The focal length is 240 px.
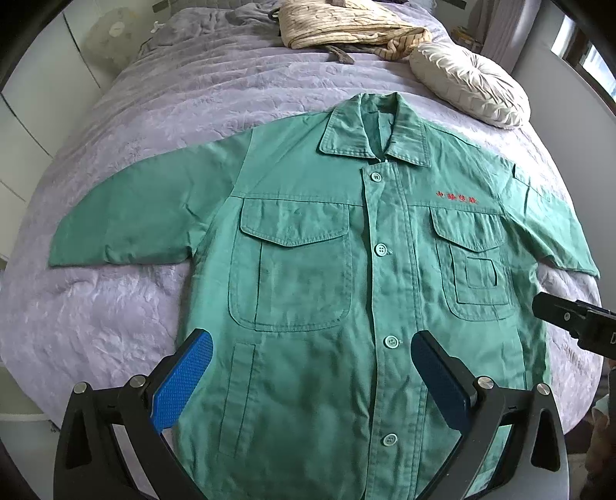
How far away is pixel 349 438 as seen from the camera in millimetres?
181

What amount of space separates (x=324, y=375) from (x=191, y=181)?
315 millimetres

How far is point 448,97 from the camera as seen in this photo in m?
0.387

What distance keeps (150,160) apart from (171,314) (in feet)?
0.929

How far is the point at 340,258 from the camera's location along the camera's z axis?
271mm

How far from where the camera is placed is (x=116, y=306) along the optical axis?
251mm

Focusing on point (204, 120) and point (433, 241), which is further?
point (204, 120)

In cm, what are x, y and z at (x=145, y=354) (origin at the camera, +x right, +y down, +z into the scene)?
(-20.8, 11.9, 23.1)

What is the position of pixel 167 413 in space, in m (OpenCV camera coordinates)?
(-0.052, 0.056, 0.061)

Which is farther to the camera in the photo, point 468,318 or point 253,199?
point 253,199

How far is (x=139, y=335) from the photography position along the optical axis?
23.9 cm

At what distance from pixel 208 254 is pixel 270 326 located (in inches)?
4.45

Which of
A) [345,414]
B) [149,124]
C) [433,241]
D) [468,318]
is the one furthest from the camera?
[149,124]

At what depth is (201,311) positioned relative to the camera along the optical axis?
0.237 metres

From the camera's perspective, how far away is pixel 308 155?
32.0cm

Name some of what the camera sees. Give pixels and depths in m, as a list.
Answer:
- green jacket (308, 269): 0.269 m

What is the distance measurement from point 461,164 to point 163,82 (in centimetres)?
78.7

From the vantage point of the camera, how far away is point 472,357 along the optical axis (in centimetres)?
20.9
